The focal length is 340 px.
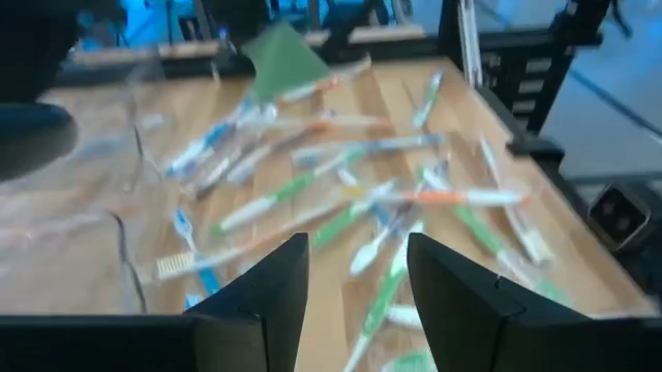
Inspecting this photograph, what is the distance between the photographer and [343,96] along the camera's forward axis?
51.4 centimetres

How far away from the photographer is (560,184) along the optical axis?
0.349 meters

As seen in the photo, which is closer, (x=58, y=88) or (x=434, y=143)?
(x=434, y=143)

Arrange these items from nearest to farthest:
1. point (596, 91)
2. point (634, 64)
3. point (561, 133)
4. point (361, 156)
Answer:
point (361, 156) < point (561, 133) < point (596, 91) < point (634, 64)

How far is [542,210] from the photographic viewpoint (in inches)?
12.78

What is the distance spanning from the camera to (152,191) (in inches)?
14.79

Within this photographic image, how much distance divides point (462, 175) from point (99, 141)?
477 mm

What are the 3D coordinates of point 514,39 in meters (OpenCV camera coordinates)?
(0.327, -0.269, 0.598)

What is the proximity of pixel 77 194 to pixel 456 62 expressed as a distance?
1.930 feet

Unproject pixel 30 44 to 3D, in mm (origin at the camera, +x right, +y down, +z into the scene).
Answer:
(-166, -79, 182)

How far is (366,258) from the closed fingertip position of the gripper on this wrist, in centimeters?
17.3

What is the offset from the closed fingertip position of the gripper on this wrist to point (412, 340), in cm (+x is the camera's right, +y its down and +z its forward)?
(4.7, 9.0, 13.0)

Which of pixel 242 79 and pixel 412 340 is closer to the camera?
pixel 412 340

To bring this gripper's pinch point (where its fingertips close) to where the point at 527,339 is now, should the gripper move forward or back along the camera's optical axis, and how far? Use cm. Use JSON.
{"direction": "back", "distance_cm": 5.7}

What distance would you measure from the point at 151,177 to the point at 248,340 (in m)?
0.404

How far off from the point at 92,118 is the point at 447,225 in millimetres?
535

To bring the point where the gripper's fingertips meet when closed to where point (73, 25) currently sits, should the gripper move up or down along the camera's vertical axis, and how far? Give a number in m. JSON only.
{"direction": "up", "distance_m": 0.108}

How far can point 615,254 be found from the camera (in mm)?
279

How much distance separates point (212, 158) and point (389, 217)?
23.4cm

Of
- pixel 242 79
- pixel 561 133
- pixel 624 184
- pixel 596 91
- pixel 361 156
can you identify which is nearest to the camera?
pixel 624 184

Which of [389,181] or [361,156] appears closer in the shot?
[389,181]

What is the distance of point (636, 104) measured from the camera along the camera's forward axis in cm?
198.1

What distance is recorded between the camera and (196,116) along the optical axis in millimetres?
496

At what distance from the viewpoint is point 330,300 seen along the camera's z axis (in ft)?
0.875

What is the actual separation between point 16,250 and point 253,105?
0.321 m

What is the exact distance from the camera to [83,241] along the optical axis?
1.073 feet

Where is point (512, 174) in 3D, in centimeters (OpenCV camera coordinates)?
(19.6, -1.6, 36.4)
